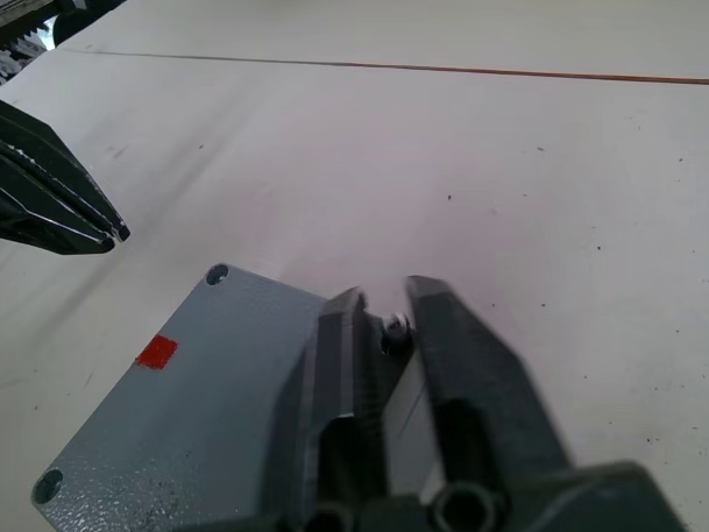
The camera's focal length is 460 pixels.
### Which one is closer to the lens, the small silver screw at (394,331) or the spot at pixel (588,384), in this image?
the small silver screw at (394,331)

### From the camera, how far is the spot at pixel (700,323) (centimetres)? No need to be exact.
14 cm

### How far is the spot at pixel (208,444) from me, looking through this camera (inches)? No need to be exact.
4 in

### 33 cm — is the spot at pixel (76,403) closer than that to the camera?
yep

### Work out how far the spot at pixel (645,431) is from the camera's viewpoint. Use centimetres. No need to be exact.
12 cm

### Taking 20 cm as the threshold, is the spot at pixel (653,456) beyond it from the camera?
nope

